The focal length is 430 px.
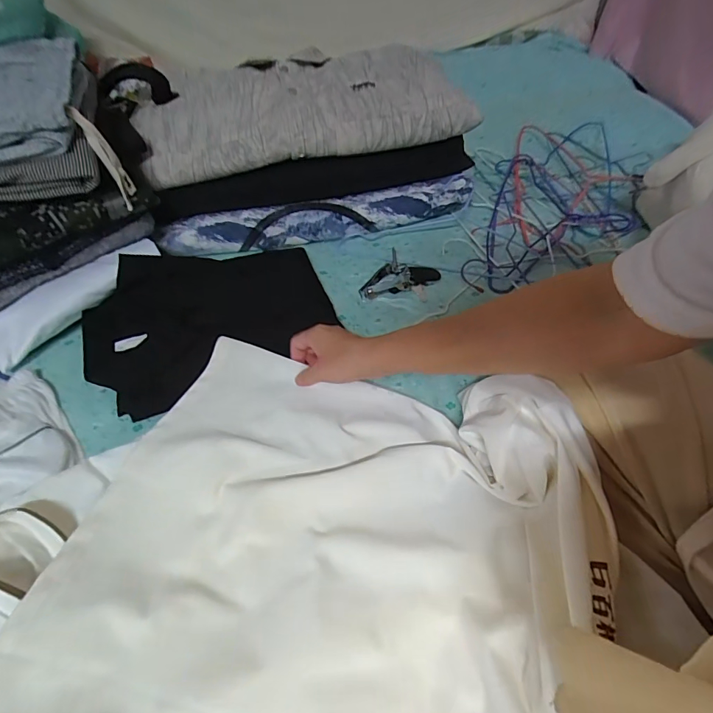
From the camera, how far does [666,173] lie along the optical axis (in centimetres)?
61.3

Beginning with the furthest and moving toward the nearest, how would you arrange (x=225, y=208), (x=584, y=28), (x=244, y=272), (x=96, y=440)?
(x=584, y=28) → (x=225, y=208) → (x=244, y=272) → (x=96, y=440)

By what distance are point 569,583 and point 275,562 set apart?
0.260m

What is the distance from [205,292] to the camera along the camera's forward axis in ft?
2.047

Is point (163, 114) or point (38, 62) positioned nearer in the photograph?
point (38, 62)

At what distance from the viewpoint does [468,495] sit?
44.5cm

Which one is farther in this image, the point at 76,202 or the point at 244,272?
the point at 244,272

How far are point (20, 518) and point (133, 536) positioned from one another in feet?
0.363

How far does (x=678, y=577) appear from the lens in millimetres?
396

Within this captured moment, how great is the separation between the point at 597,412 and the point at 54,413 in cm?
61.8

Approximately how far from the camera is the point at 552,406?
0.399 meters

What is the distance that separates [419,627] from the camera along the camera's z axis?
389 mm

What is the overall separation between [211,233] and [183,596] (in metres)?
0.548

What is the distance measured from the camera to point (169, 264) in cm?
65.1

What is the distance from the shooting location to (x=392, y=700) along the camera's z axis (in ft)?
1.176

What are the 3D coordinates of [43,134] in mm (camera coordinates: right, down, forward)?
(-365, -260, 502)

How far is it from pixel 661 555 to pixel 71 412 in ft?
2.189

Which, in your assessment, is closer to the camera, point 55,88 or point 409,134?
point 55,88

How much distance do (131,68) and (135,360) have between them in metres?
0.483

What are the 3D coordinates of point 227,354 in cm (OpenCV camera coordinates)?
(-16.8, -0.2, 55.8)

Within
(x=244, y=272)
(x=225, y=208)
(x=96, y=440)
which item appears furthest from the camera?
(x=225, y=208)

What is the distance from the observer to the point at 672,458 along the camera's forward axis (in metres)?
0.404

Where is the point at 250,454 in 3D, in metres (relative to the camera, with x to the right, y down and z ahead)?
(-0.117, 0.108, 0.474)
